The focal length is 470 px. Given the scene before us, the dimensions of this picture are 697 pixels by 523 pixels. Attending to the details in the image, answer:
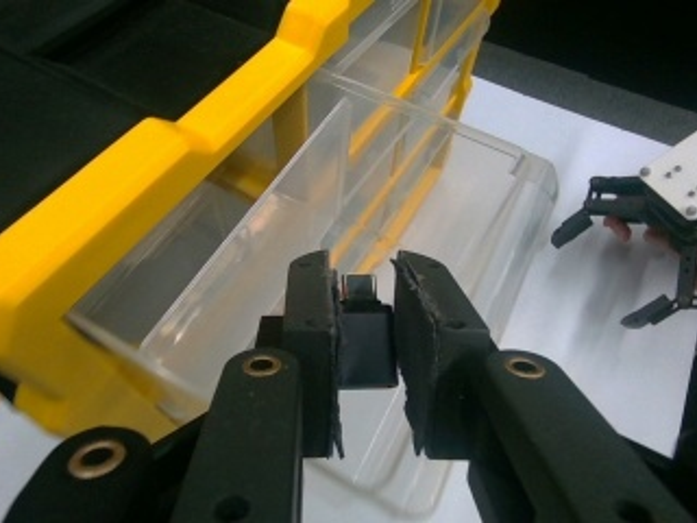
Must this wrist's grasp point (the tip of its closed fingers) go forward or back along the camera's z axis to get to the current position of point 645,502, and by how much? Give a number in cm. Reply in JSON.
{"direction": "back", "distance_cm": 6.4}

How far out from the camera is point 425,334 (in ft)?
0.26

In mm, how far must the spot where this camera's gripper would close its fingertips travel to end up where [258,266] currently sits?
59

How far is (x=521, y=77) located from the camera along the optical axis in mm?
1485

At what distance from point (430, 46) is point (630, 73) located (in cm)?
145.0

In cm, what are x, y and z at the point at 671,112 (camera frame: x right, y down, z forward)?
(95.6, -44.2, 144.5)

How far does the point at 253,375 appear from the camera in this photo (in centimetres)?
6.8

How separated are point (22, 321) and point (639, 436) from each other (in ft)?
1.51

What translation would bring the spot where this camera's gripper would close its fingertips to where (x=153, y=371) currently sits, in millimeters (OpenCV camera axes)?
(-54, 22, 6)

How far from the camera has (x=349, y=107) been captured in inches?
7.04

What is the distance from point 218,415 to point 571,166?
0.59 meters

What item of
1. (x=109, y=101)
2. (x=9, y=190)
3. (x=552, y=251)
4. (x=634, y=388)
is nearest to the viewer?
(x=9, y=190)

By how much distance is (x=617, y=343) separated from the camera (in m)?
0.45

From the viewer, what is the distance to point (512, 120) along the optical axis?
0.60m

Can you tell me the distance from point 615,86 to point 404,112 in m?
1.62

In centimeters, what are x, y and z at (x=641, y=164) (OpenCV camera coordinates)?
(34.3, -11.4, 57.1)

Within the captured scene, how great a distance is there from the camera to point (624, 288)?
48.3 centimetres

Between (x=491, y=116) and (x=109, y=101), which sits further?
(x=491, y=116)

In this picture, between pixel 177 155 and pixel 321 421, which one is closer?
pixel 321 421

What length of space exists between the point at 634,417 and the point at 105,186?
454 mm

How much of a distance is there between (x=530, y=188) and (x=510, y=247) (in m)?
0.03

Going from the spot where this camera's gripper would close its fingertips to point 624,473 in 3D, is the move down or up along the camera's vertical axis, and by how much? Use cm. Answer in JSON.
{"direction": "down", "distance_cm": 1.6}

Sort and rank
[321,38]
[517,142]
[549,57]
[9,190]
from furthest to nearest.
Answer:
1. [549,57]
2. [517,142]
3. [321,38]
4. [9,190]

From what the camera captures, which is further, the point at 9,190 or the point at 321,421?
the point at 9,190

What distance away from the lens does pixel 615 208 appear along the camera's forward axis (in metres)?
0.43

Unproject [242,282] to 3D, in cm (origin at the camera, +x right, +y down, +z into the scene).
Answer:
(-3.5, 0.7, 15.4)

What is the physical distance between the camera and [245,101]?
0.488 feet
